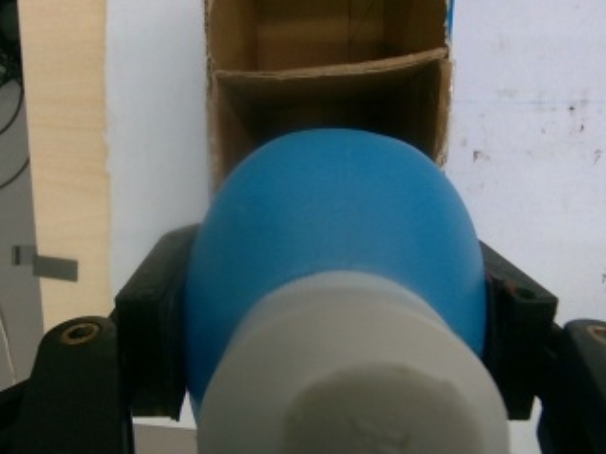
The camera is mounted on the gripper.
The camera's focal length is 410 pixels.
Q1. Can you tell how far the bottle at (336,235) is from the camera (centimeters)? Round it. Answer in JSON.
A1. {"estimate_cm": 7}

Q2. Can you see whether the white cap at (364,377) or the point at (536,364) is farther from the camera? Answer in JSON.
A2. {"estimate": "point at (536,364)"}

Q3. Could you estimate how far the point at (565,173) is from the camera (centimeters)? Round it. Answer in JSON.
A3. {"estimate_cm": 33}

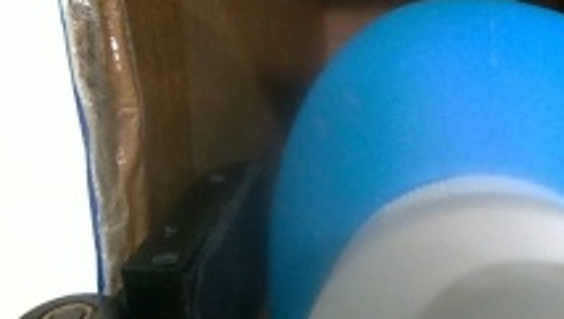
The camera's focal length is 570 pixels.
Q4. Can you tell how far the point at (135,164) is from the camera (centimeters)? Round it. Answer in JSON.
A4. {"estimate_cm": 8}

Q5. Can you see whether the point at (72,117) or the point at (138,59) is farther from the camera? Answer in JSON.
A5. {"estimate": "point at (72,117)"}

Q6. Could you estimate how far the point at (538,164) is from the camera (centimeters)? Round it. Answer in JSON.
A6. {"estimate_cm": 7}

